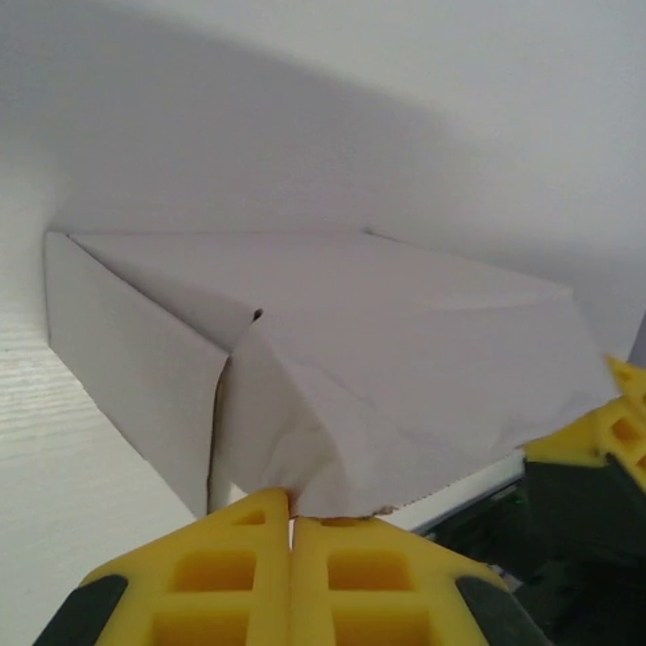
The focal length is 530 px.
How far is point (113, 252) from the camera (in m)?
0.148
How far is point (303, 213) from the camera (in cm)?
23.7
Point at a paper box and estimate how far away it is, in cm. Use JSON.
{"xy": [354, 370], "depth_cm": 9.9}
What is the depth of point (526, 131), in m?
0.344
